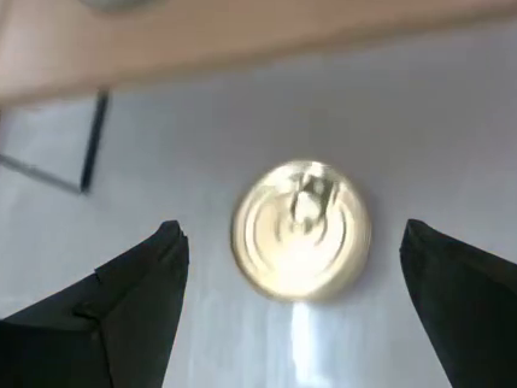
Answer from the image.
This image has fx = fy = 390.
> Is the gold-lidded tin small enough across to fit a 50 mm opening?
no
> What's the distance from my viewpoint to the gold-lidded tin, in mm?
282 mm
